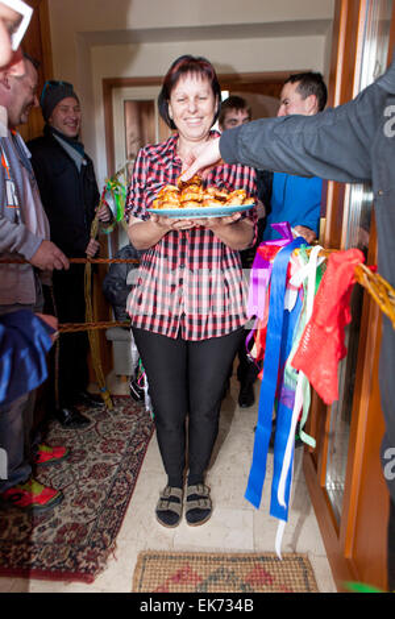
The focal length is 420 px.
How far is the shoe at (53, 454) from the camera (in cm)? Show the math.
Edge pixels: (35, 453), (67, 453)
Physical size across the line of sight ≈ 15.4 cm
Size in pixels = 67 − 35 = 32 px
Depth = focal length × physical size / size in pixels = 420 × 15.4 / 32 = 202.1 cm
